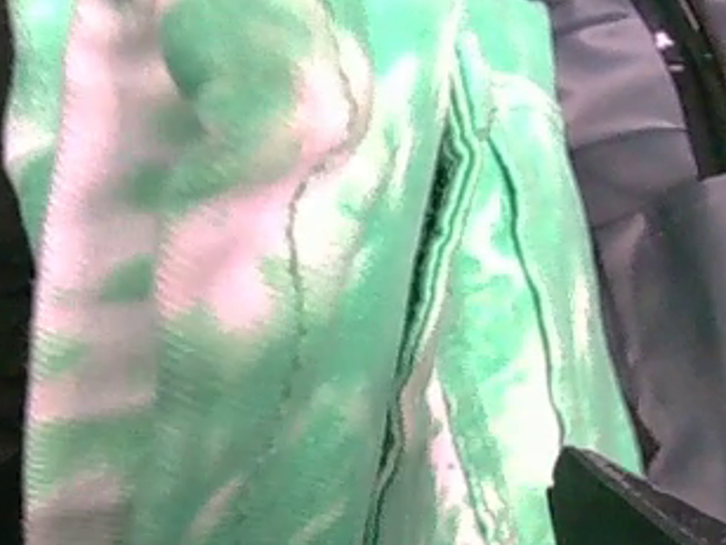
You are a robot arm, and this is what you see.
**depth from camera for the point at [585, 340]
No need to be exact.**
around 26 cm

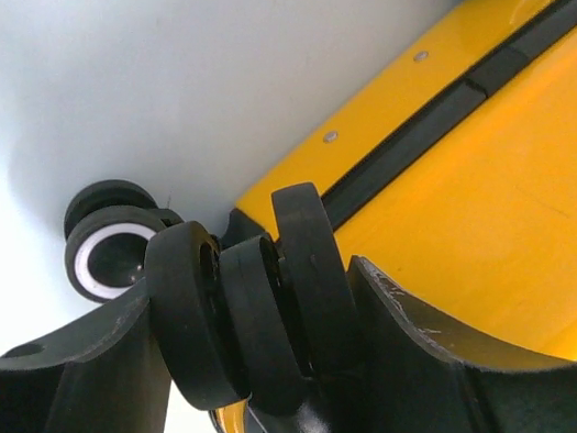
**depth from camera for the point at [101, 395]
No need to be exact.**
around 7 cm

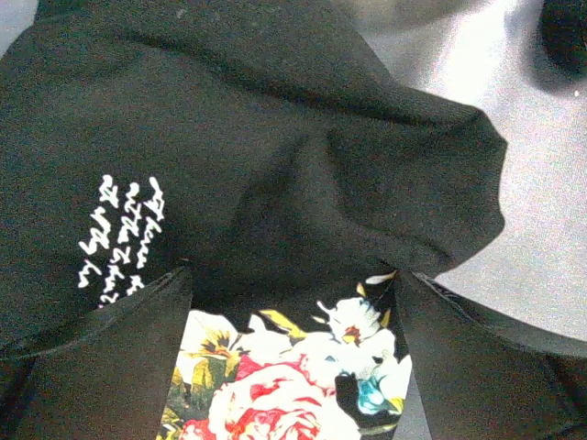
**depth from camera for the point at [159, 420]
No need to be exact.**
around 11 cm

